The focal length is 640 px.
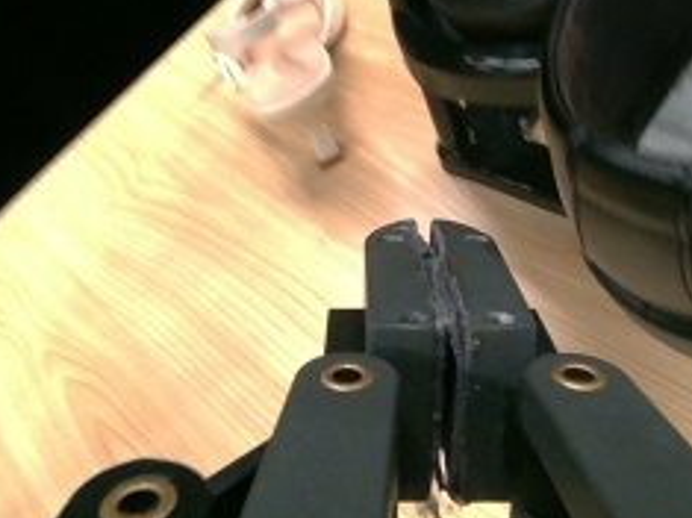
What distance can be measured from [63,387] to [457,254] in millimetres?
341

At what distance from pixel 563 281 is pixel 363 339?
0.232 meters

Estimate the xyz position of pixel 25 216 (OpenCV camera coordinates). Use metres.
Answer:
(-0.233, -0.031, 0.473)

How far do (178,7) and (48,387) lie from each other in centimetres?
40.2

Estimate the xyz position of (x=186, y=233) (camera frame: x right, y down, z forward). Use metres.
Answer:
(-0.098, -0.016, 0.403)

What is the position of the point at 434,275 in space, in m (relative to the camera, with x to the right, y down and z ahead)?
(0.013, 0.002, 0.095)

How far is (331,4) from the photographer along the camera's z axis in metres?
0.392

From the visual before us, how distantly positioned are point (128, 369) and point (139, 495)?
326 mm

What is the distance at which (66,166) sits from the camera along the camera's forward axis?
487 millimetres

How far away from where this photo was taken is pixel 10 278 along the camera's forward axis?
0.445 m

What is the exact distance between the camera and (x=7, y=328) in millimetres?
420

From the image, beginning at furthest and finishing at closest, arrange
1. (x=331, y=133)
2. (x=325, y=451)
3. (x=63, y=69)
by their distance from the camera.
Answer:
1. (x=63, y=69)
2. (x=331, y=133)
3. (x=325, y=451)

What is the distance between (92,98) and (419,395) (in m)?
0.598

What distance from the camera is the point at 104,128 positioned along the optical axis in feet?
1.622

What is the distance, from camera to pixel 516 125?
1.105ft

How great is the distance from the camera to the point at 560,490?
6.3 centimetres

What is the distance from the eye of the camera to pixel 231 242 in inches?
15.20

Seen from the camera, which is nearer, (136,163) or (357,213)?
(357,213)

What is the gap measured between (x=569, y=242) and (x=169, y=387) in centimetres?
22.1

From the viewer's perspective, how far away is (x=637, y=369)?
0.867 ft

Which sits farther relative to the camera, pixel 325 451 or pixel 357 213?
pixel 357 213

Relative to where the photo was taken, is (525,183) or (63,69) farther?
(63,69)

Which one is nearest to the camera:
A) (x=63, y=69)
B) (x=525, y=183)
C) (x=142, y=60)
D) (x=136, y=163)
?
(x=525, y=183)
